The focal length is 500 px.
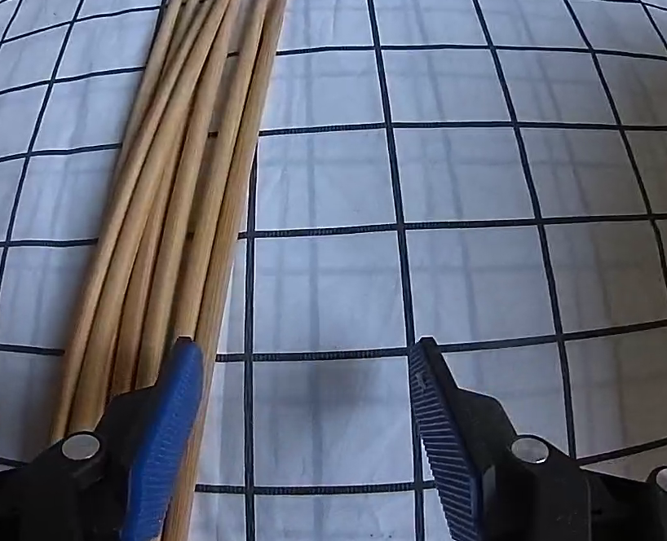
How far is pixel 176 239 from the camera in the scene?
0.492 ft

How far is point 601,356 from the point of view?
5.49 inches

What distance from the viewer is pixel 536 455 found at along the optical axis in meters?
0.077

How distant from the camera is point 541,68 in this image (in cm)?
17.8

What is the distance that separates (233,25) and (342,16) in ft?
0.149

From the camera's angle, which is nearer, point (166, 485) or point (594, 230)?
point (166, 485)

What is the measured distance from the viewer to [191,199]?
156 millimetres

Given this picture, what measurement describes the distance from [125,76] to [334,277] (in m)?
0.122

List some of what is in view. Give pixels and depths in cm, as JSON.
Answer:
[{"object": "checked cloth", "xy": [507, 171], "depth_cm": 16.2}]

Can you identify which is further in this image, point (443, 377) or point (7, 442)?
point (7, 442)

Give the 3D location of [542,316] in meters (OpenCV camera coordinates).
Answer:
(0.064, 0.015, 0.145)

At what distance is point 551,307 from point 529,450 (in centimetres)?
7.7

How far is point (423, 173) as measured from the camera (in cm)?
16.2

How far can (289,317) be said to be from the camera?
0.147 meters

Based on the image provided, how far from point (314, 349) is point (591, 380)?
85 mm

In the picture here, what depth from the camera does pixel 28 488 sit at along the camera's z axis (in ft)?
0.210

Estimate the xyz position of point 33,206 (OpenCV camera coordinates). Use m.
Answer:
(-0.111, -0.022, 0.162)
